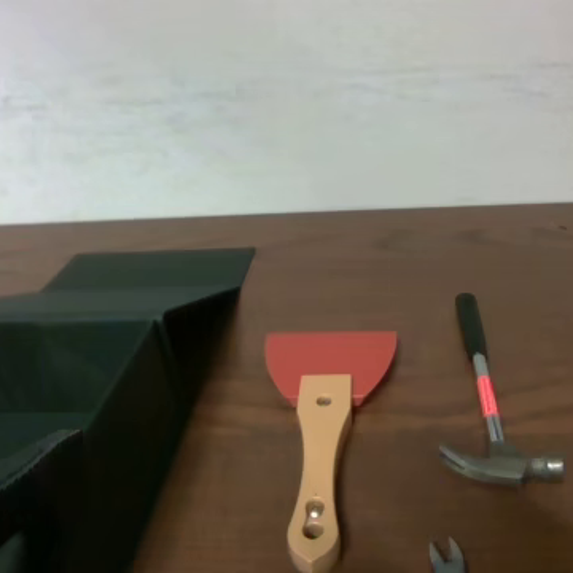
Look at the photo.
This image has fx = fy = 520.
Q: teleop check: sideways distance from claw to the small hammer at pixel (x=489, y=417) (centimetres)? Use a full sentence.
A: The lateral move that lines the hand up with the small hammer at pixel (x=489, y=417) is 9.4 centimetres to the right.
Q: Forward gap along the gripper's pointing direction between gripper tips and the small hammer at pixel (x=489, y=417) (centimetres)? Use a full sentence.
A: Depth-wise, along the approach, the small hammer at pixel (x=489, y=417) lies in front of the fingers by 18.1 centimetres.
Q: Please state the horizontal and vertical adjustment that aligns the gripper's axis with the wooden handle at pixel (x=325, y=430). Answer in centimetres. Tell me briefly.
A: It's 0.5 centimetres to the left and 13.1 centimetres down.
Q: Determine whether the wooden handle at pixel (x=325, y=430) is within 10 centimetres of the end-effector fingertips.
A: no
